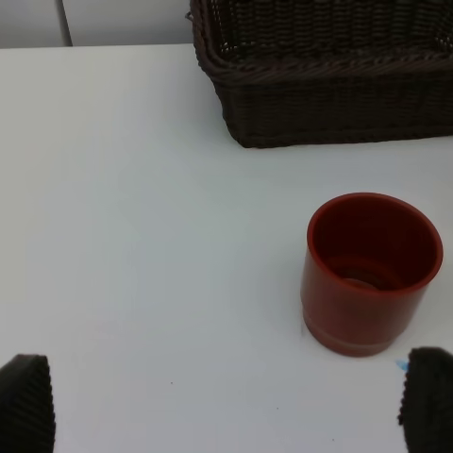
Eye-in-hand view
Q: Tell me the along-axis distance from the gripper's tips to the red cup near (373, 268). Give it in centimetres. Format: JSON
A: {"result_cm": 29.1}
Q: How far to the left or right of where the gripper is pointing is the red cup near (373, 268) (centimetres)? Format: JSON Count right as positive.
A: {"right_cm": 12.2}
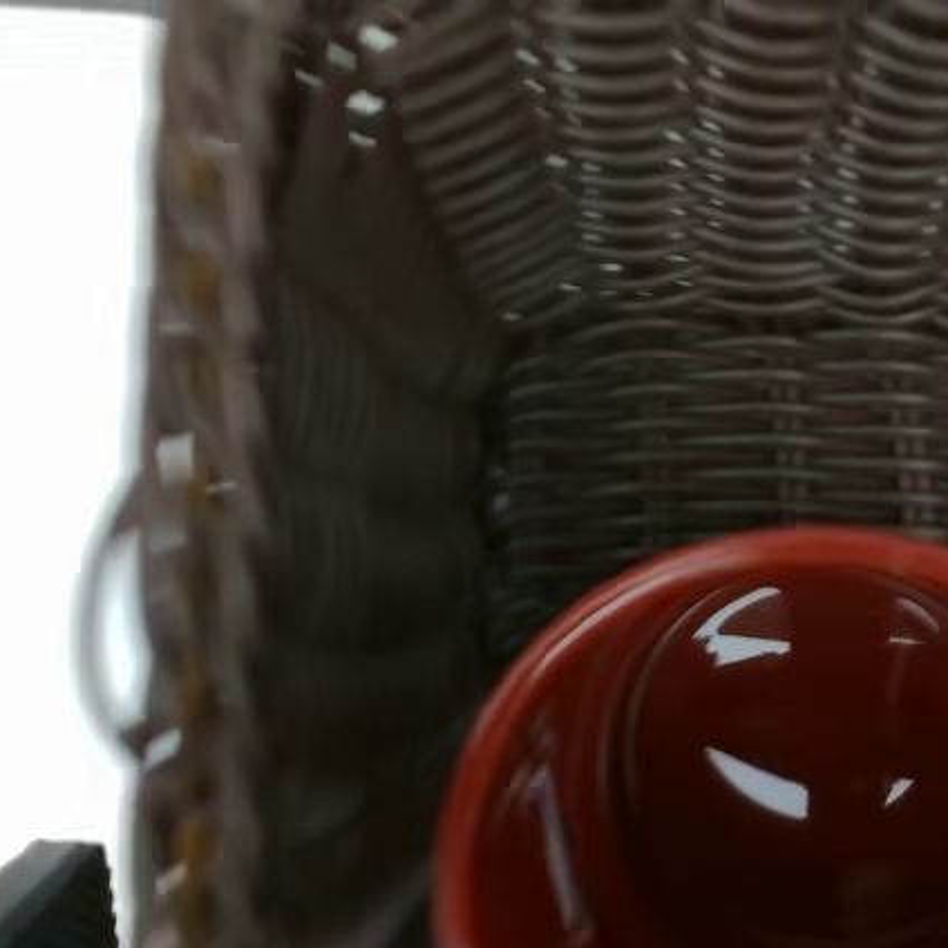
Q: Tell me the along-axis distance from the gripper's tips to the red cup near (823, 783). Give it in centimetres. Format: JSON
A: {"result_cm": 8.3}
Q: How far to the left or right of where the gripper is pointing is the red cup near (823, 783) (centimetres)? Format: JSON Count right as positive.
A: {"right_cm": 4.5}
